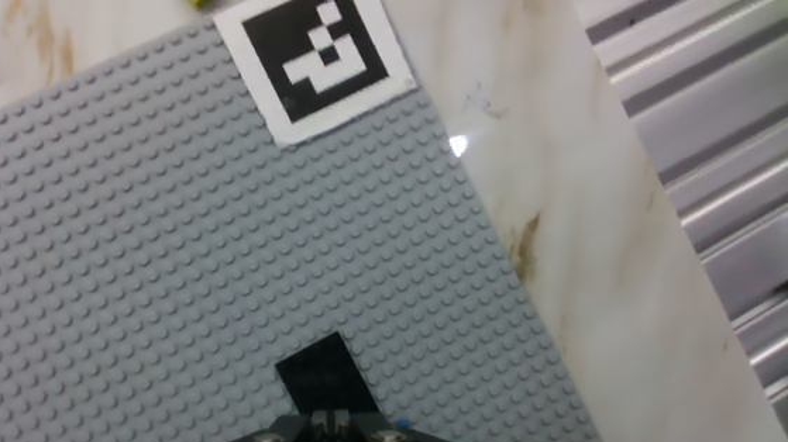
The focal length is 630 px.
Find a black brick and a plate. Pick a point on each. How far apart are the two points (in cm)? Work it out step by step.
Black brick: at (324, 379), depth ≈ 28.4 cm
Plate: at (97, 254), depth ≈ 27.3 cm
Offset in the image plane ≈ 11.2 cm
Depth offset = 28.4 - 27.3 = 1.1 cm
Distance = sqrt(offset in the image plane^2 + depth offset^2) = sqrt(11.2^2 + 1.1^2) = 11.3 cm
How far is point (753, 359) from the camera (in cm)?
32.2
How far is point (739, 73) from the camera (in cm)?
32.3
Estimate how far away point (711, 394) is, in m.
0.316
